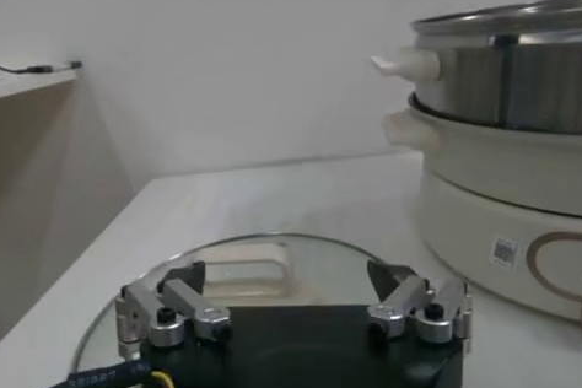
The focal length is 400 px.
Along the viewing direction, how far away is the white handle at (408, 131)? The white handle at (408, 131) sits about 35.1 cm away.
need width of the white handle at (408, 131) Around 2.7 cm, I'd say.
